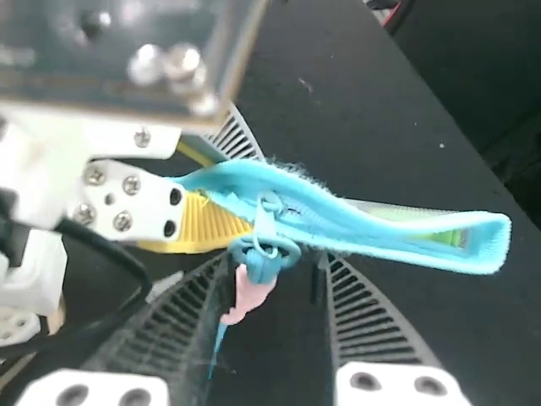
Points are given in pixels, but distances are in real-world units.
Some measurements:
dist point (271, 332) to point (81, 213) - 19.5 centimeters
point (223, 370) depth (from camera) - 26.4 centimeters
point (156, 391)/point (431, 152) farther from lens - point (431, 152)
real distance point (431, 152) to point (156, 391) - 40.7 centimeters
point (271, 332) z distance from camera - 28.2 centimeters
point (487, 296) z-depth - 35.6 centimeters
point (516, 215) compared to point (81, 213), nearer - point (81, 213)
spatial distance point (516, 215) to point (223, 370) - 34.7 centimeters
